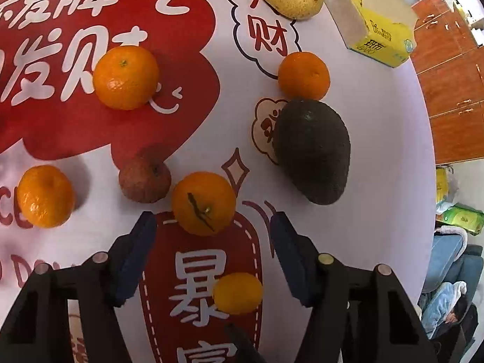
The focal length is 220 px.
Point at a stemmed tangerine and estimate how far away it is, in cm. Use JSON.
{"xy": [203, 203], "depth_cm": 11.5}
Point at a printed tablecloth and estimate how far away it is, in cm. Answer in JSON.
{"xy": [369, 204], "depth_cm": 18.9}
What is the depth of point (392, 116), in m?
0.22
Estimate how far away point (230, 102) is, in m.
0.16
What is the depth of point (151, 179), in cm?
11.9
